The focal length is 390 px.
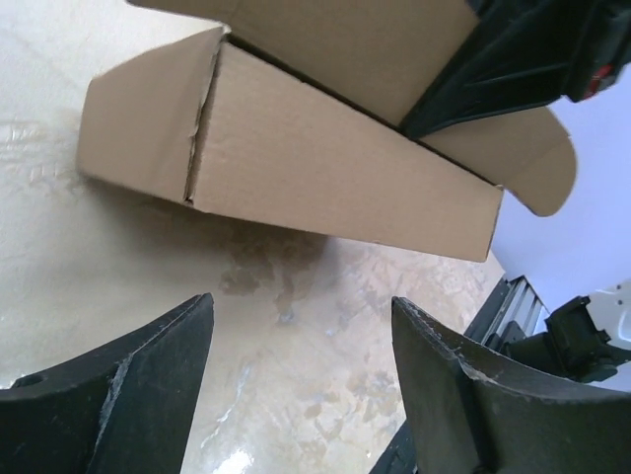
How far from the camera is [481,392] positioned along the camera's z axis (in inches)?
2.63

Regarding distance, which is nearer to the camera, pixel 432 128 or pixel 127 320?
pixel 432 128

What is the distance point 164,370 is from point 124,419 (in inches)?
0.81

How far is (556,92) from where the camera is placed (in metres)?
0.191

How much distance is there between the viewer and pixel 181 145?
143mm

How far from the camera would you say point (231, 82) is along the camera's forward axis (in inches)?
5.45

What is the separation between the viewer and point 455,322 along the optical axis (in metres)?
0.520

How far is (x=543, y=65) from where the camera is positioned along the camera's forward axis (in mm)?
182

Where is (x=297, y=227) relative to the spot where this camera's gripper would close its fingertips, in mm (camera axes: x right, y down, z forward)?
(-3, -30, 21)

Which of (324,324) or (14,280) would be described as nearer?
(14,280)

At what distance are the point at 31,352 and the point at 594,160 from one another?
81.4 centimetres

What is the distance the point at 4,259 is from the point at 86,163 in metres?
0.076

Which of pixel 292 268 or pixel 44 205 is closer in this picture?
pixel 44 205

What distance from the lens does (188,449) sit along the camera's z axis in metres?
0.227

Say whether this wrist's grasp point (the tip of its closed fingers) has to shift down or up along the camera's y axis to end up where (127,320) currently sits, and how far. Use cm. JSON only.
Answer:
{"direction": "down", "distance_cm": 2.6}

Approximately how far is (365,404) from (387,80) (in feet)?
0.888

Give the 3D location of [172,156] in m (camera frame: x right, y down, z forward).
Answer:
(-0.058, -0.033, 0.149)

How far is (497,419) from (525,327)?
69.6 centimetres

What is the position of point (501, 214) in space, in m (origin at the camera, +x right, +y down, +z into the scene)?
(0.365, -0.052, 0.777)

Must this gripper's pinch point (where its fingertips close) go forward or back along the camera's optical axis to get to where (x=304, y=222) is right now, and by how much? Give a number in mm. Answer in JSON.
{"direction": "forward", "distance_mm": 23}

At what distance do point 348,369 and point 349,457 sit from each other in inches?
2.80

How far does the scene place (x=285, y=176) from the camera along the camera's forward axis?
0.528ft

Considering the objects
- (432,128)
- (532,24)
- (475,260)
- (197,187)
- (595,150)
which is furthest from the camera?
(595,150)

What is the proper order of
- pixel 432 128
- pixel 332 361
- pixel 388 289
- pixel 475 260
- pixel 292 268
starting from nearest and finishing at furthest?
1. pixel 432 128
2. pixel 475 260
3. pixel 332 361
4. pixel 292 268
5. pixel 388 289

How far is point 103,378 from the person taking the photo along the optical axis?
0.073 meters

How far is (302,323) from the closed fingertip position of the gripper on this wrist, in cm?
19.5

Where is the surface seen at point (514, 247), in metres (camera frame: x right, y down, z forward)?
(0.392, 0.014, 0.779)
